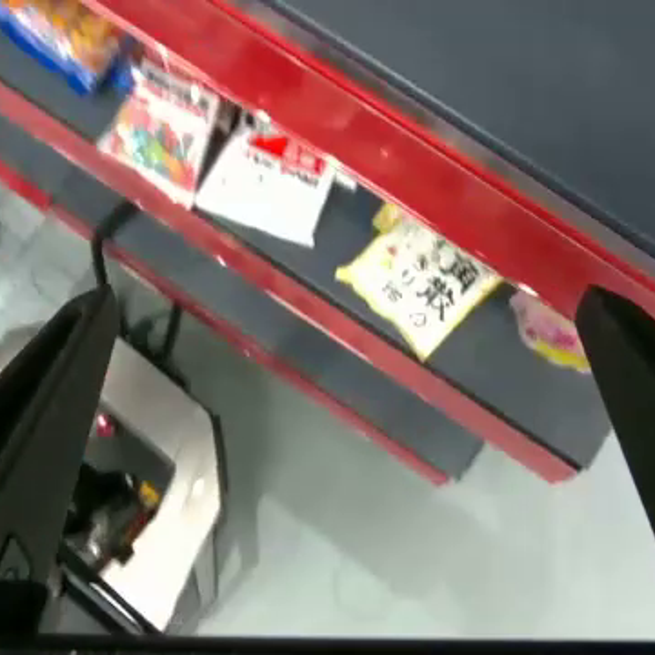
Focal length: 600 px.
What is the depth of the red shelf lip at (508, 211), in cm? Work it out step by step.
Real size ~ 3.4 cm
Endpoints: (482, 255), (525, 185)
Size in pixels = sqrt((525 - 482)**2 + (255 - 185)**2) = 82 px
Depth = focal length * real size / size in pixels = 600 * 3.4 / 82 = 24.9 cm
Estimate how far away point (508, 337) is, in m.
0.65
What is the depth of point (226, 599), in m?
1.11
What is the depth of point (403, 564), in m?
1.09
